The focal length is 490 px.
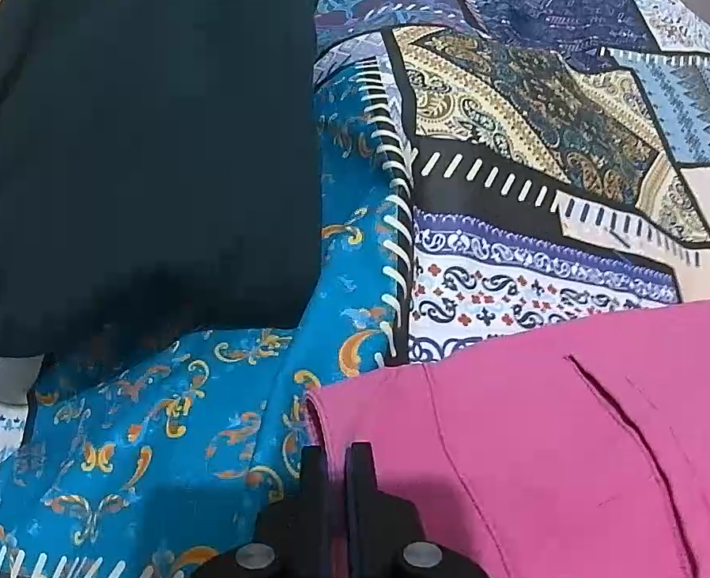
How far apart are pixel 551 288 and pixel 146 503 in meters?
0.18

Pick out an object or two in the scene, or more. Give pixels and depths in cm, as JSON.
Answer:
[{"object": "folded dark garment", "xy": [126, 120], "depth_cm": 18.2}, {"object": "patchwork quilt", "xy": [529, 91], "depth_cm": 25.9}]

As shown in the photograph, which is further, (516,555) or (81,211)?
(81,211)

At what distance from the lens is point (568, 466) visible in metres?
0.12

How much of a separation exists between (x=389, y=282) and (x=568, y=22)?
0.40 m

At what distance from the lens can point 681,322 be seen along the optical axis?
18.2 cm

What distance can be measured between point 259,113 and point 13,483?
0.19m

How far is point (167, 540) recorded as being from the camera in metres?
0.12

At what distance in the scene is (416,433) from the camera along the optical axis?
0.401 feet

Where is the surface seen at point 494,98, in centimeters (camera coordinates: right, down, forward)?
(7.3, -10.1, 23.5)

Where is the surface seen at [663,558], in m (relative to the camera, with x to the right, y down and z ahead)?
(0.089, 0.073, 0.101)

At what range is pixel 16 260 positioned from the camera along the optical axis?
0.530 feet

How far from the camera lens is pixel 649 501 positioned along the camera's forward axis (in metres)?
0.11

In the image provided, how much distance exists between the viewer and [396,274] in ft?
0.54

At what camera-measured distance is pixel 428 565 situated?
2.71 inches

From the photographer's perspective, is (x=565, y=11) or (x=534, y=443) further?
(x=565, y=11)

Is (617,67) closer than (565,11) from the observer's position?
Yes

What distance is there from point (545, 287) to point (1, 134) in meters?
0.27
